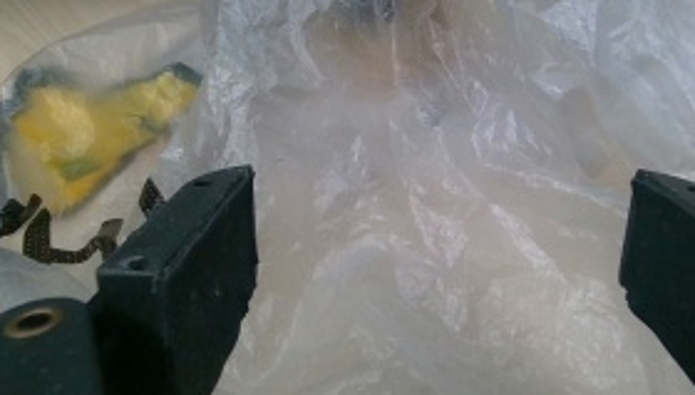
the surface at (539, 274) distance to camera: 17.3 cm
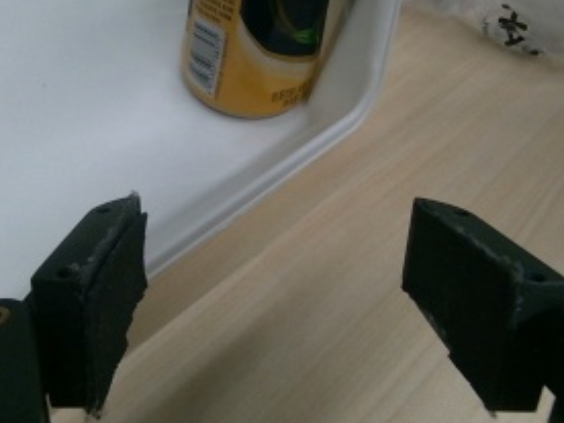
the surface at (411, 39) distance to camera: 23.8 cm
